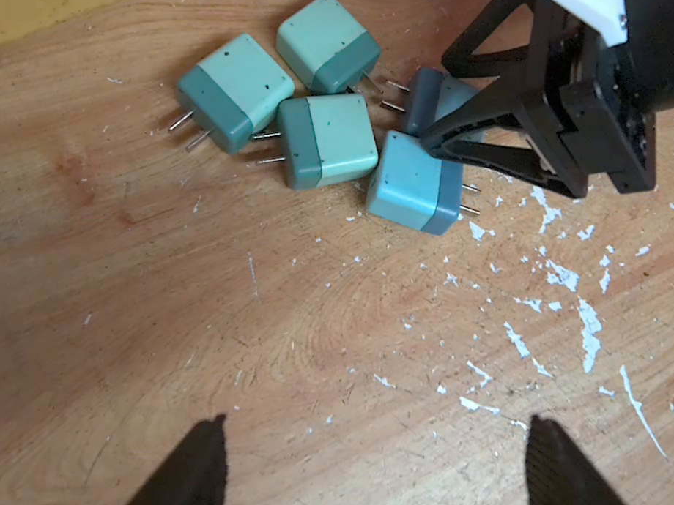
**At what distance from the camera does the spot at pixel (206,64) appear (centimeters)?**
23.8

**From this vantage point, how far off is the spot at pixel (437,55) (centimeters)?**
29.8

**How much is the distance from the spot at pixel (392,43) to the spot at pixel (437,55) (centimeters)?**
3.0

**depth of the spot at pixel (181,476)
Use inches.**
3.4

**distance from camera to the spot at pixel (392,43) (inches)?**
11.5

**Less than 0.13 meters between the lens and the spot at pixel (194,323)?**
No

